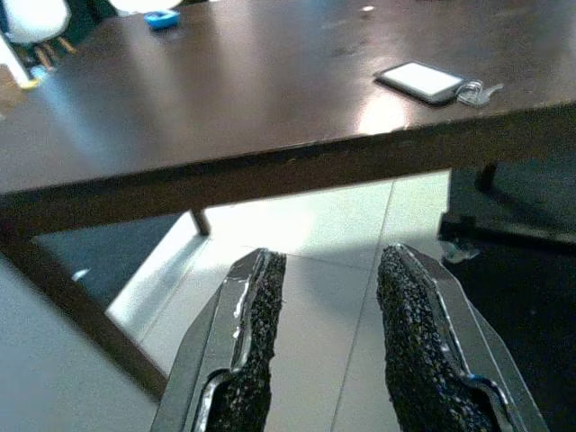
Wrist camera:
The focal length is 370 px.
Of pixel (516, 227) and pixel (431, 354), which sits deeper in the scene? pixel (516, 227)
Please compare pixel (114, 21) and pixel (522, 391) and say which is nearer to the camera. pixel (522, 391)
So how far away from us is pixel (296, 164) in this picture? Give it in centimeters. 34.0cm
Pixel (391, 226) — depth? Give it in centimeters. 119.2cm
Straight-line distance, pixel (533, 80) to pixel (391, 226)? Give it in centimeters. 86.6cm
